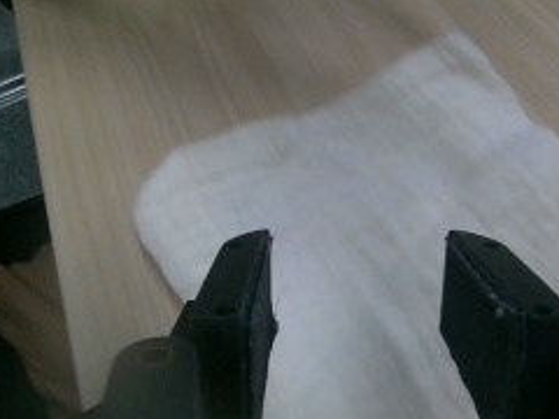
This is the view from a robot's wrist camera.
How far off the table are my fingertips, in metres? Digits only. 0.056
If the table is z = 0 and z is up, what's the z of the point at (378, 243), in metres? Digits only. 0.000
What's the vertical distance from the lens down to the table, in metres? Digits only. 0.159
